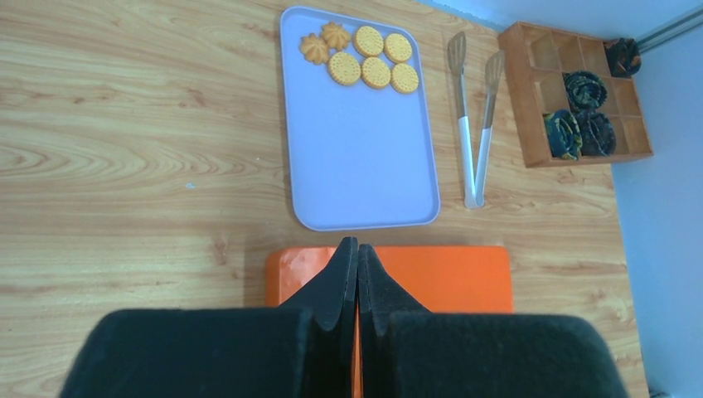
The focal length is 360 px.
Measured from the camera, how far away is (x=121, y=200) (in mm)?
364

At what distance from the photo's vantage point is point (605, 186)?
0.741 m

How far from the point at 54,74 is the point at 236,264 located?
10.51 inches

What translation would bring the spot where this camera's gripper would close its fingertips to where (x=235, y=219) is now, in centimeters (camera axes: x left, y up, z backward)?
(13.9, 0.0, -26.1)

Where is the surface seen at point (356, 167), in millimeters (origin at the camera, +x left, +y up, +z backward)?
(1, 47, -487)

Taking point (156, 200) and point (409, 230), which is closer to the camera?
point (156, 200)

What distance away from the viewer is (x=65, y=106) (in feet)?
1.174

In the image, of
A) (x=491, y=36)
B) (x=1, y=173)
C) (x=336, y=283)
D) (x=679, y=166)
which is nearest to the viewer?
(x=336, y=283)

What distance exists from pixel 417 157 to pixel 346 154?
115 millimetres

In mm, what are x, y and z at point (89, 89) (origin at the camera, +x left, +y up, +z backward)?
(280, 119, -369)

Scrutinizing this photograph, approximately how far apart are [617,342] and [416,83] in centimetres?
61.0

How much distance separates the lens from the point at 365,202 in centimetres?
48.4

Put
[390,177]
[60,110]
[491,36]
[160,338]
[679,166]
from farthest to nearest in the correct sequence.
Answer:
[679,166] → [491,36] → [390,177] → [60,110] → [160,338]

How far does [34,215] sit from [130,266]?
9.5cm

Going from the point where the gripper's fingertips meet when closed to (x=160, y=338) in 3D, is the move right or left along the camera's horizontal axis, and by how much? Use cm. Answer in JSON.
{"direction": "left", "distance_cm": 1.7}

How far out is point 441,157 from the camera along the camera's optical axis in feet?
1.837

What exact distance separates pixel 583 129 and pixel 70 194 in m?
0.754

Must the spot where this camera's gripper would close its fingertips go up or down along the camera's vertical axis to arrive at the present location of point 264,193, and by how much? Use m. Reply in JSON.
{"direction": "up", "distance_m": 0.029}

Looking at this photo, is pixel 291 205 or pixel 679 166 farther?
pixel 679 166

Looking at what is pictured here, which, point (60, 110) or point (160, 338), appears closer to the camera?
point (160, 338)

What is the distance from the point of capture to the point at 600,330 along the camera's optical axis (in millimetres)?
652

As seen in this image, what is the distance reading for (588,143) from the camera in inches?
25.01

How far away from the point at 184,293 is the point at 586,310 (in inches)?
26.11

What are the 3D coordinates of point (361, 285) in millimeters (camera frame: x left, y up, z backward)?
(-1, -22, -94)

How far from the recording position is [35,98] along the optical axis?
13.70 inches

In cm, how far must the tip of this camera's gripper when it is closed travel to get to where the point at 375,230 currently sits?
33.8

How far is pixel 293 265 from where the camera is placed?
0.360m
